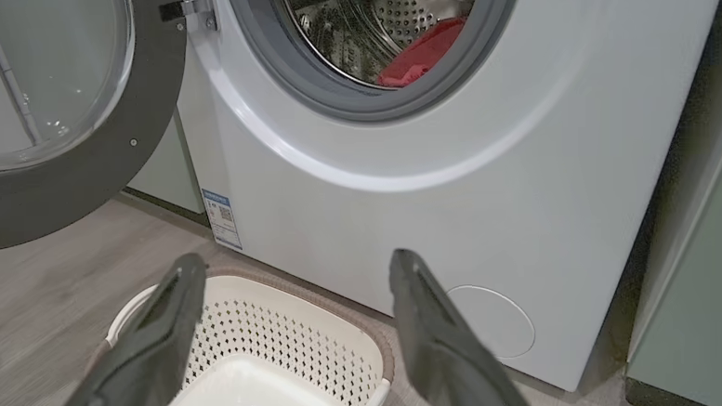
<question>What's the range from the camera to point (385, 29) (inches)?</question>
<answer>31.8 in</answer>
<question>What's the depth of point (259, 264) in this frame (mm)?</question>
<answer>799 mm</answer>
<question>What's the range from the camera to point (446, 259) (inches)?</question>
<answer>21.7 in</answer>
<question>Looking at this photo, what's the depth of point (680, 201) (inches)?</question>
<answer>16.8 in</answer>
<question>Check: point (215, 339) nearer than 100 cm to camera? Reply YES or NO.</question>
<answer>YES</answer>
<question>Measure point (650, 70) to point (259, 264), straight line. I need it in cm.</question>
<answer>62.9 cm</answer>
